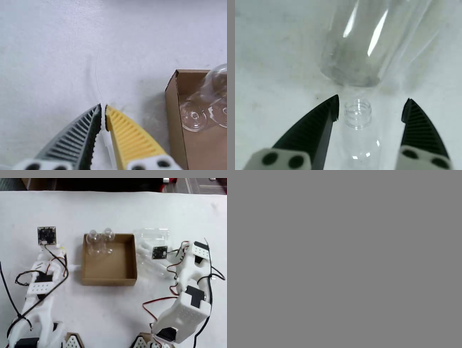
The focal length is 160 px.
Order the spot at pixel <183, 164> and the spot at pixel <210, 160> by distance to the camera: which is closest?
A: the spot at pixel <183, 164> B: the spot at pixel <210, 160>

A: the spot at pixel <183, 164>

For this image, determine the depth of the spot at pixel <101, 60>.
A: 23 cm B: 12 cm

A: 23 cm

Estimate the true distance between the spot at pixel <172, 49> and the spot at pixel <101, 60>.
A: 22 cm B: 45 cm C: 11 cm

C: 11 cm

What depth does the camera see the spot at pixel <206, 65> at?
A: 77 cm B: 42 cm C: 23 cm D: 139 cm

C: 23 cm

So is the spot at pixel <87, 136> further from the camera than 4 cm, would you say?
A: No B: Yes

B: Yes

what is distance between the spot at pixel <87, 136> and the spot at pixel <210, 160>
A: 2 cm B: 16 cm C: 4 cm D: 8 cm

B: 16 cm

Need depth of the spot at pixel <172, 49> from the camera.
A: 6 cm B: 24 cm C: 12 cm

B: 24 cm

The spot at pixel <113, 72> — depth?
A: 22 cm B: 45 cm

A: 22 cm

